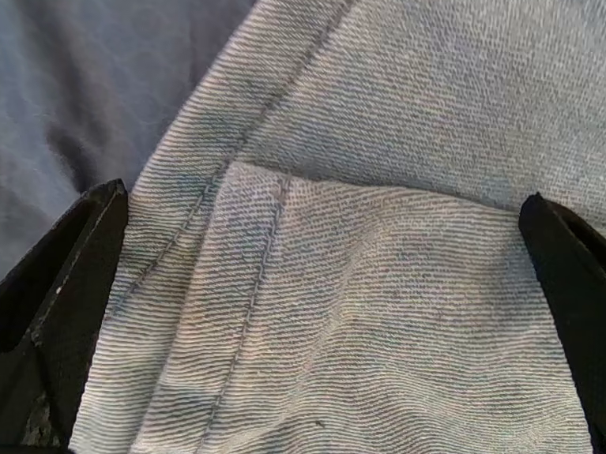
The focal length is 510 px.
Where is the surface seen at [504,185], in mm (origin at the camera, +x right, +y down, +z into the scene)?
(49, -10, 126)

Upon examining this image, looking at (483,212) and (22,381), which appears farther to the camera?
(483,212)

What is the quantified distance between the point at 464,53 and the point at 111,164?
86 mm

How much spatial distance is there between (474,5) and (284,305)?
82 mm

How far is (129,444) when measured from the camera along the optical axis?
0.134 m

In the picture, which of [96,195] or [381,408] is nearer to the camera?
[96,195]

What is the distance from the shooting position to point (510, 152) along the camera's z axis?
124 millimetres

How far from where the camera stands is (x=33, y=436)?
0.069 m

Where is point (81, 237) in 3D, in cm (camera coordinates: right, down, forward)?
(-4.0, 0.2, 8.9)

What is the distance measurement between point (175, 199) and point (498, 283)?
0.083 meters

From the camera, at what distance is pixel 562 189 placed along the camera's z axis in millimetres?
127

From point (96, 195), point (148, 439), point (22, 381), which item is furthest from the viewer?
point (148, 439)

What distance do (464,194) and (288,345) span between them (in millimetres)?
58

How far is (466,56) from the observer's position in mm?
115

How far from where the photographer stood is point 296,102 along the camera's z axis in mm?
116

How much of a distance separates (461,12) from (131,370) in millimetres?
117

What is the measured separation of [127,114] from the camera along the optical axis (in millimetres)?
116

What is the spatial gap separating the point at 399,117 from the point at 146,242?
0.221 feet

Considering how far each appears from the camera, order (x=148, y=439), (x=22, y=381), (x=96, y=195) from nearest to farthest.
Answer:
(x=22, y=381), (x=96, y=195), (x=148, y=439)

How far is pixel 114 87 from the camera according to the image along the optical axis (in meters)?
0.114

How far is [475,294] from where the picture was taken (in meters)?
0.131

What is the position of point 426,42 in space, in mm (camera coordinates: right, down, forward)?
(28, -42, 114)
